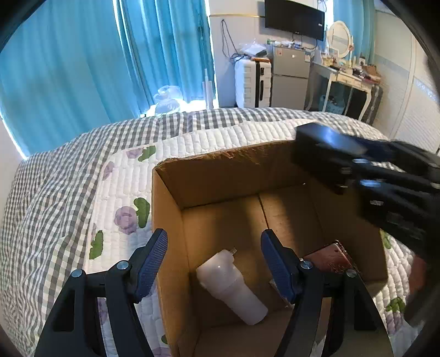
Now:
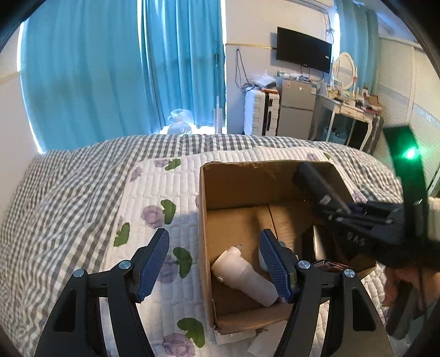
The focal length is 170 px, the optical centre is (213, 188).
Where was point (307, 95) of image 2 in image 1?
[301, 63]
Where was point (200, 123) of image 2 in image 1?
[190, 98]
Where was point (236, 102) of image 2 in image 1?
[225, 73]
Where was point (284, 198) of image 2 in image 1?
[278, 186]
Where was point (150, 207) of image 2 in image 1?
[123, 208]
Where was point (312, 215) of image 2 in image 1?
[314, 203]
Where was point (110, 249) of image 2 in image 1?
[86, 263]
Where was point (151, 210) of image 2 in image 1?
[124, 213]
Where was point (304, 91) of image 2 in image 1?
[297, 59]
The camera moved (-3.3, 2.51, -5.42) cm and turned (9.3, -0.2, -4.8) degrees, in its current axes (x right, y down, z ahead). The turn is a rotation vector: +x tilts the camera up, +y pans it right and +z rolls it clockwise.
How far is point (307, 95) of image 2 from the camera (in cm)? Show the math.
Same point in image 1: (301, 63)
Lens distortion: too large to triangulate
Estimated depth: about 131.2 cm
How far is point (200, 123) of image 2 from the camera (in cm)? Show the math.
Same point in image 1: (190, 98)
Lens distortion: too large to triangulate
Estimated depth: about 202.3 cm
